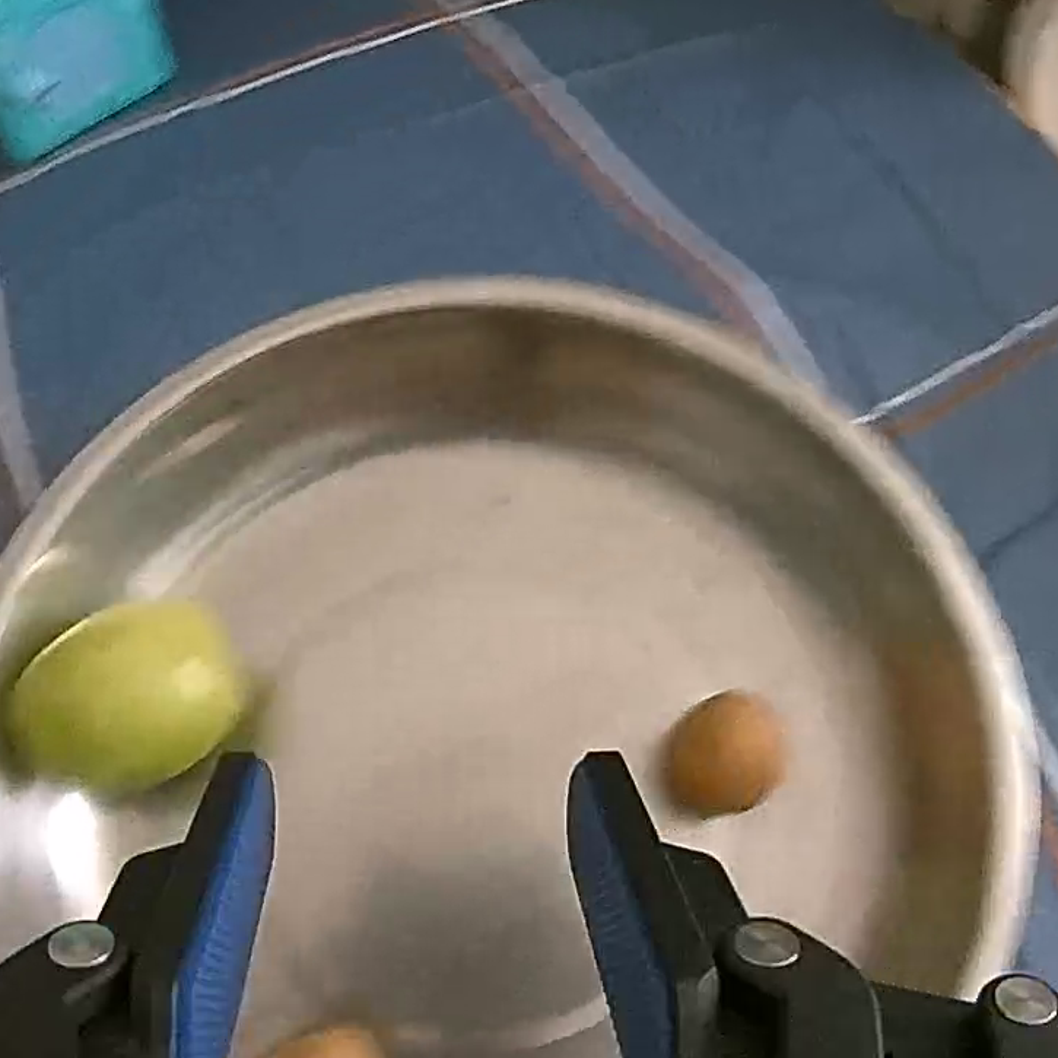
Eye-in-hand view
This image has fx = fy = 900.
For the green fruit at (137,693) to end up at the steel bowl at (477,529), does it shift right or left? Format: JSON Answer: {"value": "right"}
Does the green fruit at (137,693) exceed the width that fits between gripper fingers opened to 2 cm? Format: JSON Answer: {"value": true}
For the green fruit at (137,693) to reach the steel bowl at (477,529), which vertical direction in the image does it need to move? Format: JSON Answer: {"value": "up"}
